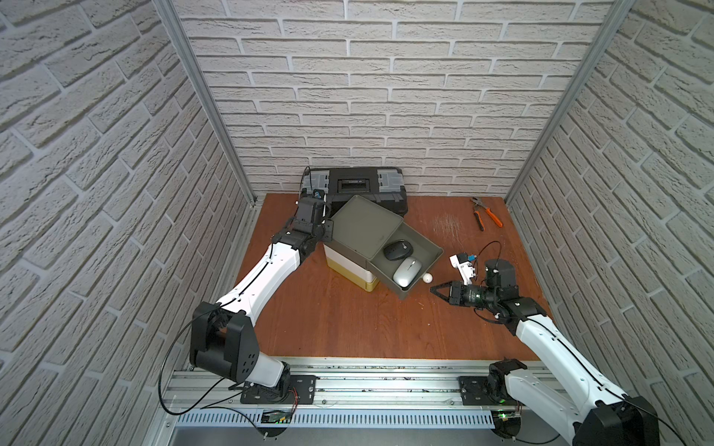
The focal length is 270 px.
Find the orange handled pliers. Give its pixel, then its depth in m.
(476, 209), 1.197 m
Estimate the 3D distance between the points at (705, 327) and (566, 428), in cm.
36.2
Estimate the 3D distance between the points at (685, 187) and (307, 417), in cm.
102.9
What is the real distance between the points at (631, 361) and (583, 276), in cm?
24.0
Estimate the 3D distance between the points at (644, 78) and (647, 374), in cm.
71.7
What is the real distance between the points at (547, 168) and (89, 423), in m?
1.460
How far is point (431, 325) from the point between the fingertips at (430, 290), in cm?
16.4
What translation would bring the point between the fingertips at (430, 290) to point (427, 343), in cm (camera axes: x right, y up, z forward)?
0.3, -17.9, 5.4
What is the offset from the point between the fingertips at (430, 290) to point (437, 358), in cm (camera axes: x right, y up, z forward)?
2.8, -21.2, 2.9
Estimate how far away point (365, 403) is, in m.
0.745
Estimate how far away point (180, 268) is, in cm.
79.4
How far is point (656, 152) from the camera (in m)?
0.622
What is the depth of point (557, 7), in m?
0.720
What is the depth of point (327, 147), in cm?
106.8
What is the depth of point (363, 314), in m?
0.900
